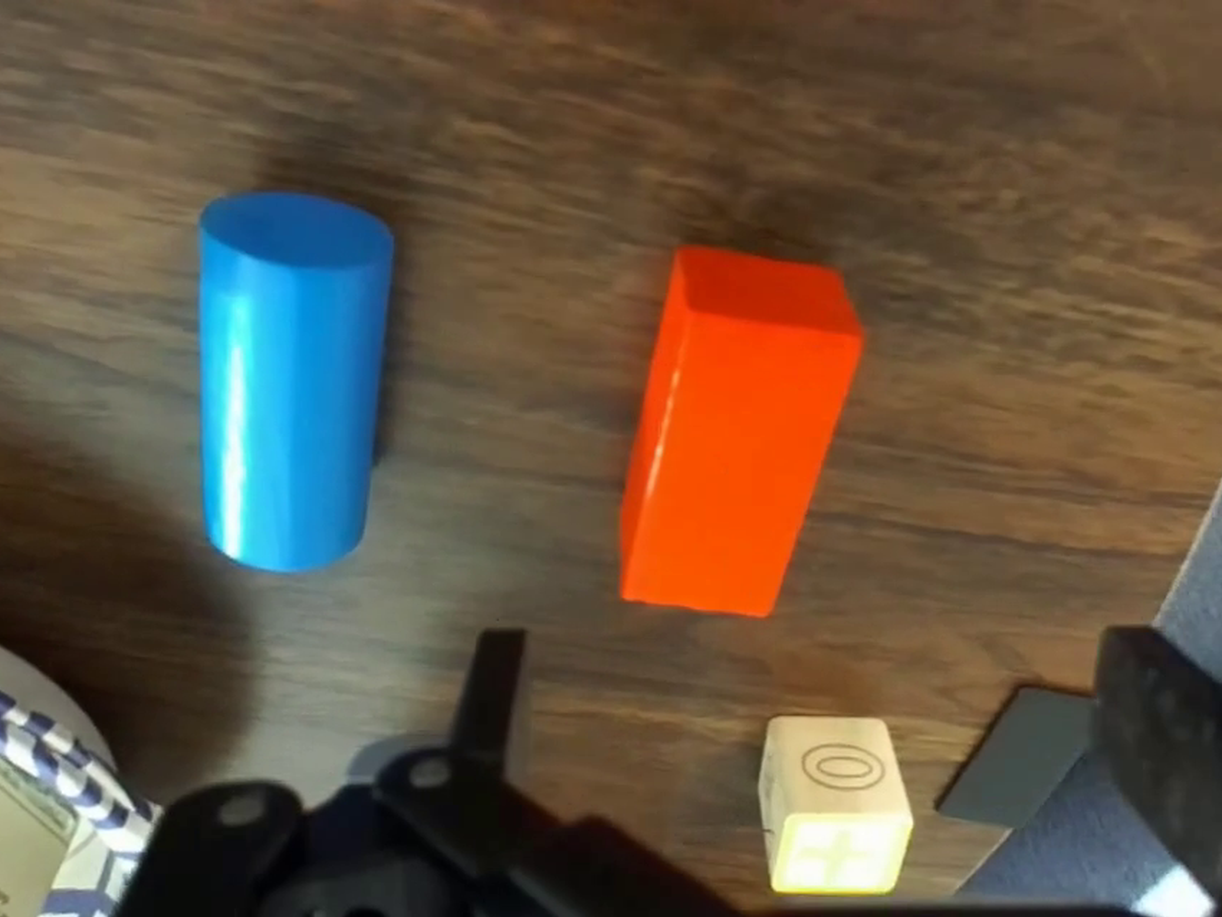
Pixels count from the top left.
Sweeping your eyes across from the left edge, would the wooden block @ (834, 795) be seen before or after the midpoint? after
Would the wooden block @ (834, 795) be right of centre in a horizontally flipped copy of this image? no
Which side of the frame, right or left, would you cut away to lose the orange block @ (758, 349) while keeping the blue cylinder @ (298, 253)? right
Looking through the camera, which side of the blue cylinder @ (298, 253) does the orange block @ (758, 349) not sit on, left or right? left
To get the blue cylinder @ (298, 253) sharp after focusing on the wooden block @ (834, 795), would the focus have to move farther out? no
